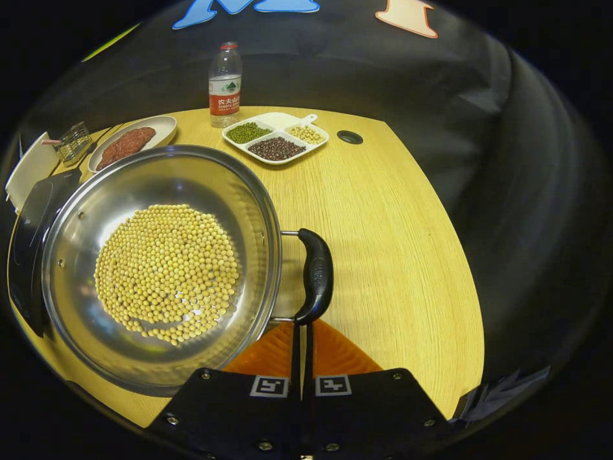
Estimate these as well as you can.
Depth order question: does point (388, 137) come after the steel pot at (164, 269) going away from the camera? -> Yes.
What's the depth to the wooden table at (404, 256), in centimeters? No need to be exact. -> That's 24 centimeters.
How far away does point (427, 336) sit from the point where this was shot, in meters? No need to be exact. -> That's 0.18 meters.
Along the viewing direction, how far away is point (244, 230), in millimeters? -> Roughly 188 millimeters.
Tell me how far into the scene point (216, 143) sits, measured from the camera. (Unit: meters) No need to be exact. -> That's 0.32 meters.
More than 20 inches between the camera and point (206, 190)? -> No.
